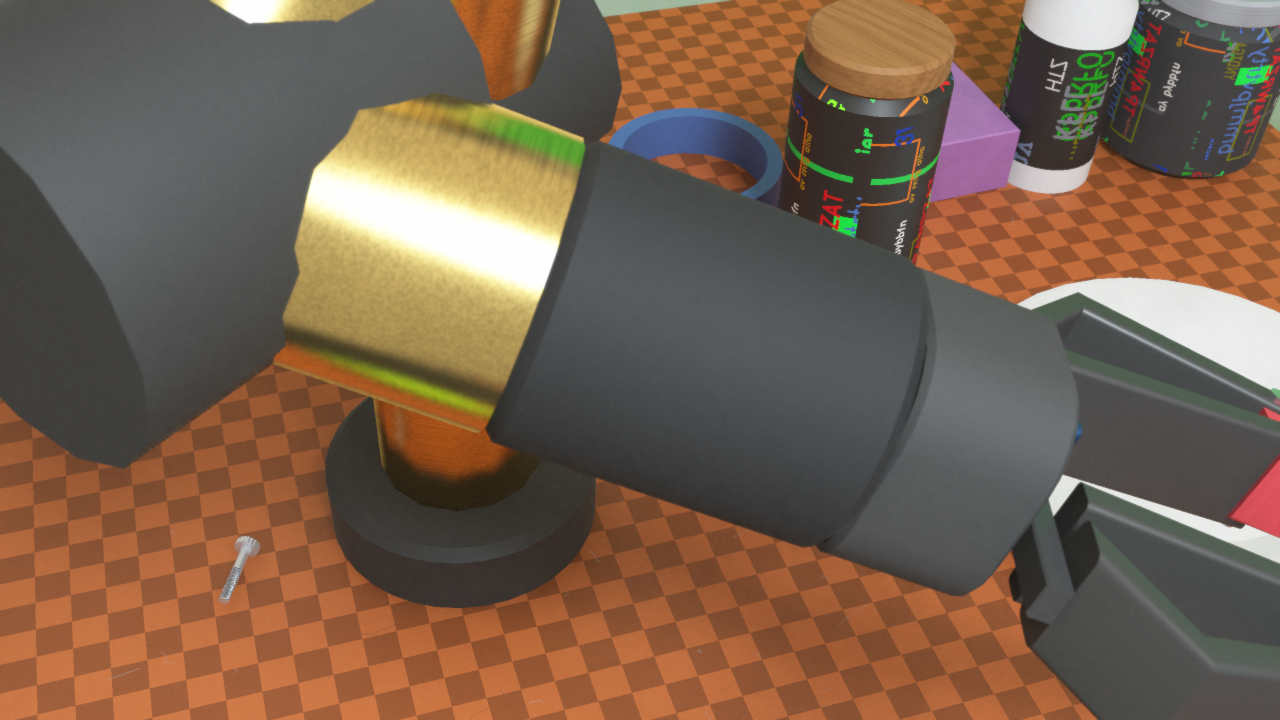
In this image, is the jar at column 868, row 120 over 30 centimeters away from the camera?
yes

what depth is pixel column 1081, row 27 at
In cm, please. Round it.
70

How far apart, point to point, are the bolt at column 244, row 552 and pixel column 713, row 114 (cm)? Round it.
35

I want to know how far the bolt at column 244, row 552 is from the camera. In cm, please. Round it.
56

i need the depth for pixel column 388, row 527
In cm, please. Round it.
54

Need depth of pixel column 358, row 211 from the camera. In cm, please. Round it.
25

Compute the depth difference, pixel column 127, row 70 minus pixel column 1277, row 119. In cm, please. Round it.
-204

